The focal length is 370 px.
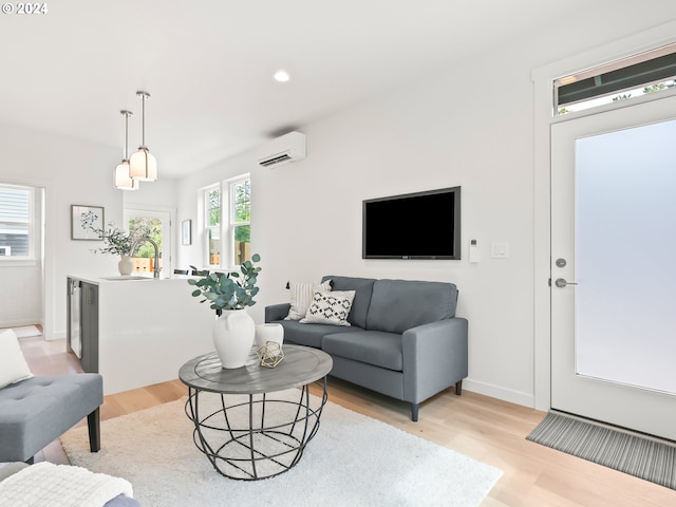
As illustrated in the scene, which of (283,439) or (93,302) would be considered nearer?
(283,439)

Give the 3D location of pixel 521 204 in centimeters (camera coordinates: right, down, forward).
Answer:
(135, -36, 273)

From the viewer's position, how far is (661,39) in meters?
2.18

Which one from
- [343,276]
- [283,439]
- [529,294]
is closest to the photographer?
[283,439]

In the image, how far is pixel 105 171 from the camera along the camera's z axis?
17.6 feet

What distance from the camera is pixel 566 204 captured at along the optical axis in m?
2.52

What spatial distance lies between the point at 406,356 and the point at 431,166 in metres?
1.73

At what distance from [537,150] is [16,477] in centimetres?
311

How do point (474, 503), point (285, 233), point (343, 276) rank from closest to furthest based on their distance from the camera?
point (474, 503) < point (343, 276) < point (285, 233)

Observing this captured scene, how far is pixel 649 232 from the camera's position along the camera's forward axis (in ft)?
7.22

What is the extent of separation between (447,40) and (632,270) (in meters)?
2.03

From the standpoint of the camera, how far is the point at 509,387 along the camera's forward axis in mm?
2777

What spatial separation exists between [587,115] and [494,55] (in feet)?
2.92

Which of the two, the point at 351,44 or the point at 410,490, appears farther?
the point at 351,44

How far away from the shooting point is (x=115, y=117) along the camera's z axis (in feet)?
14.1

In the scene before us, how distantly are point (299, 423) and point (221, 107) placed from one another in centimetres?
330

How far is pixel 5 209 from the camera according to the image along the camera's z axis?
5707 mm

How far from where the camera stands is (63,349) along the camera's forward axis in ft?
14.2

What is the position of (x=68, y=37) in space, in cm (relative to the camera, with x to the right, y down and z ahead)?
(-197, -157, 270)

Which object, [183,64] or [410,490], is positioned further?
[183,64]

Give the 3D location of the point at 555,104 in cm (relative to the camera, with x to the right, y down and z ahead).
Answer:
(153, -105, 261)

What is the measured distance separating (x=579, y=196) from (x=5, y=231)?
294 inches

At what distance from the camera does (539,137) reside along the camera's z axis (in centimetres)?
265
